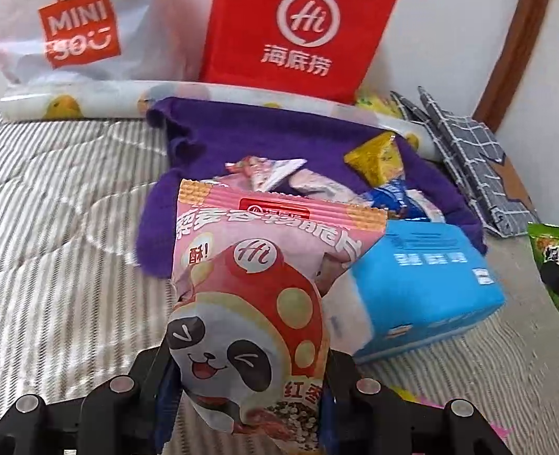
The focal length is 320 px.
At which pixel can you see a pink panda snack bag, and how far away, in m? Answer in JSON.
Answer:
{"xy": [265, 294], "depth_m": 0.078}

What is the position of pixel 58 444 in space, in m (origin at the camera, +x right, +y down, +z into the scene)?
(-0.054, 0.055, 0.053)

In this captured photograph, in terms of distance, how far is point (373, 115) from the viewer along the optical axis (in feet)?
1.475

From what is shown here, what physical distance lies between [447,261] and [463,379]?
0.101 m

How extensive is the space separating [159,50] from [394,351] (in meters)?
0.384

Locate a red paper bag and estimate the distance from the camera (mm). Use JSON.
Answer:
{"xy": [292, 11], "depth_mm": 350}

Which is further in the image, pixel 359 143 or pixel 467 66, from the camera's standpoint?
pixel 467 66

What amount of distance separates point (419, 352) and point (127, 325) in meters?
0.209

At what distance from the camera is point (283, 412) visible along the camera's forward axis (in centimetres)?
8.1

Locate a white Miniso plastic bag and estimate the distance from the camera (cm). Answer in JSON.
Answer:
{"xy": [72, 0], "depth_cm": 22.6}

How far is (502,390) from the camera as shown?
0.210m

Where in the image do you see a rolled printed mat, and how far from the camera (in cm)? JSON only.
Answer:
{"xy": [72, 103], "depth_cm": 28.3}

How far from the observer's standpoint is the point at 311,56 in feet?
1.318

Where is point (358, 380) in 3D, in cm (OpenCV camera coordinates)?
(2.3, 4.1, 8.0)

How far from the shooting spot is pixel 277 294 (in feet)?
0.258

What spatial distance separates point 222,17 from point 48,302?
0.364m

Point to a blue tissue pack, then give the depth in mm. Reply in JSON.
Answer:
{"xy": [423, 284], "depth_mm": 183}

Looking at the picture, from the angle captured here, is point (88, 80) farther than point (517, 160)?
No

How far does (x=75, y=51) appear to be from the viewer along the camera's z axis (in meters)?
0.269

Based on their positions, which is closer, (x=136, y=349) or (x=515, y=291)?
(x=136, y=349)

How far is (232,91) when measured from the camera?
35.6 centimetres

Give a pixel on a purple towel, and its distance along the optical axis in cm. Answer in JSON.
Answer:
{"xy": [239, 137], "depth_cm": 35.8}

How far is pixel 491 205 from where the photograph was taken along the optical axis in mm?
409
